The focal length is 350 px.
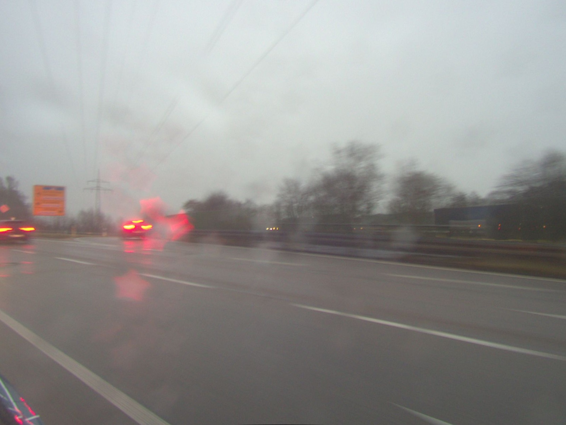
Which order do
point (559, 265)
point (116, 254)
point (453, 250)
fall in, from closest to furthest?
point (559, 265) → point (453, 250) → point (116, 254)

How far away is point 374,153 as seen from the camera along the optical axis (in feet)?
110

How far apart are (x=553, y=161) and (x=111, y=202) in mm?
44731

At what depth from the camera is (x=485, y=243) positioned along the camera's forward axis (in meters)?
9.77

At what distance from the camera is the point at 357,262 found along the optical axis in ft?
36.6

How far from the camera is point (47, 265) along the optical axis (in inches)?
449

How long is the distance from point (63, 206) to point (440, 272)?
35.3m

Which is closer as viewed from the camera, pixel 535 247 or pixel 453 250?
pixel 535 247

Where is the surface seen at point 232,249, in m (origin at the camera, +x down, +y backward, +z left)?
(1.66, -16.52, 2.36)

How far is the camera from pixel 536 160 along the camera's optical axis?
120ft

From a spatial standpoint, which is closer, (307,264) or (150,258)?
(307,264)

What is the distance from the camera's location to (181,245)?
25.3 meters

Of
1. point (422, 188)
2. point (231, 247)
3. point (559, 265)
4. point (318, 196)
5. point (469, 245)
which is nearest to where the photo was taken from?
point (559, 265)

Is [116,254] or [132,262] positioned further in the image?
[116,254]

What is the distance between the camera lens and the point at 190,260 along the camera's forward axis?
1221 centimetres

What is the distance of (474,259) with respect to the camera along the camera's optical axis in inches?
394

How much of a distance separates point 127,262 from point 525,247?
38.7ft

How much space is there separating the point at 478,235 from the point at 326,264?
477 cm

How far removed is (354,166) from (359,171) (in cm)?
65

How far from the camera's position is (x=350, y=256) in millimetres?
12311

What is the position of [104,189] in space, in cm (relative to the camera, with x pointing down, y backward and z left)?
(-227, -3534, 1792)

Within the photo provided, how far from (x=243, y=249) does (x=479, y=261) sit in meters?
9.63

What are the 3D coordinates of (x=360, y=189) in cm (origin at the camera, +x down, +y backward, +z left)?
(-235, -3726, -820)
